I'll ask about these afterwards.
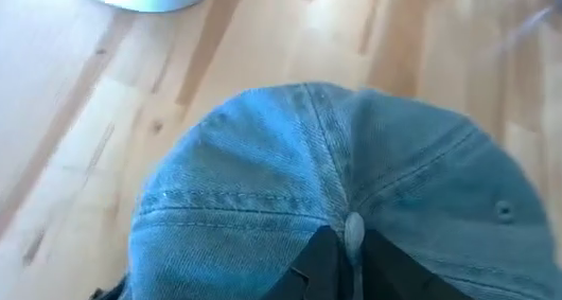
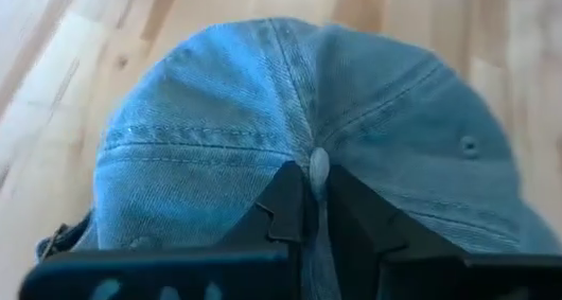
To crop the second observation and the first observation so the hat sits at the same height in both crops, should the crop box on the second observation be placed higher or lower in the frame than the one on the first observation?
higher
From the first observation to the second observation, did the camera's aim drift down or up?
down
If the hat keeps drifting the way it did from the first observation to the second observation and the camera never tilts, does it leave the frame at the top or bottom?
top
